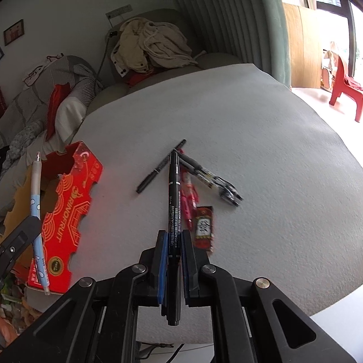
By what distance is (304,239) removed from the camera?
0.176 meters

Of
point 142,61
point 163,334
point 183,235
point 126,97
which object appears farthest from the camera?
point 142,61

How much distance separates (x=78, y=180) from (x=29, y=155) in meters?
1.198

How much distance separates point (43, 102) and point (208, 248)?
1834 millimetres

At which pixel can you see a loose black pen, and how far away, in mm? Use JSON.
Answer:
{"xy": [160, 166], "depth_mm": 311}

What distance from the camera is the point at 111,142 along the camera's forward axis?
43.0cm

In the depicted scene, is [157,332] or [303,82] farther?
[303,82]

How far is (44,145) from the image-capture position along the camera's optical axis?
0.933 metres

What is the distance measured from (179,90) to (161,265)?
54.3 cm

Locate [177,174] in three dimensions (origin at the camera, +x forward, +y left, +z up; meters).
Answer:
(0.146, 0.004, 0.006)

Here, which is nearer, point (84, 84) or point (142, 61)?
point (142, 61)

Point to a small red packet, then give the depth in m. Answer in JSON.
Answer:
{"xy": [203, 228], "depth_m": 0.218}

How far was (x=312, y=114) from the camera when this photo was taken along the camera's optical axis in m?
0.305

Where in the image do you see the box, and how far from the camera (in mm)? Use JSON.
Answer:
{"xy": [67, 206], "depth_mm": 250}

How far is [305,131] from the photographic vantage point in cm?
28.0

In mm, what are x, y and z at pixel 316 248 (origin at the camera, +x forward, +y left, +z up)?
(162, -180, -84)

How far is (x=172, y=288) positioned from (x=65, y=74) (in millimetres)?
1766

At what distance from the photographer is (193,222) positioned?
0.228 meters

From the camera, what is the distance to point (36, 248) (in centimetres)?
10.4

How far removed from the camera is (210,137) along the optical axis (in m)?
0.334

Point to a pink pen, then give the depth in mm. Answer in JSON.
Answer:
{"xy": [189, 199], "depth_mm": 251}

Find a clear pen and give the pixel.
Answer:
[210, 177]
